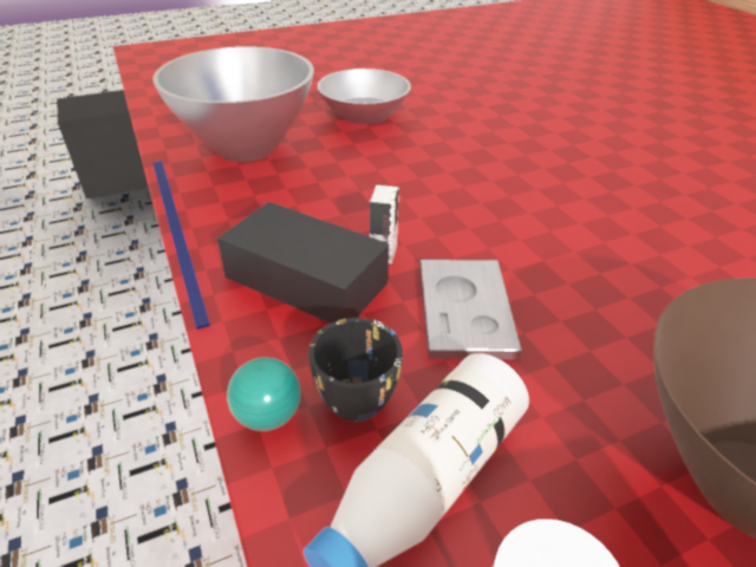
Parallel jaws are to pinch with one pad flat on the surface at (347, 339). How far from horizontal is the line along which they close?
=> around 7°
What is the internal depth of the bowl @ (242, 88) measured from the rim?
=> around 3 inches
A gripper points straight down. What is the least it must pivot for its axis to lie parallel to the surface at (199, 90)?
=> around 28°
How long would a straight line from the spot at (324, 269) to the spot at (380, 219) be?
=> around 3 inches
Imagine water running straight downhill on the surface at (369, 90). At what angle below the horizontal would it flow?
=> around 51°
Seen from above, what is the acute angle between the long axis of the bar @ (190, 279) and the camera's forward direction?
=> around 24°
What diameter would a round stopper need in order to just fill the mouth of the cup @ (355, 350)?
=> around 2 inches
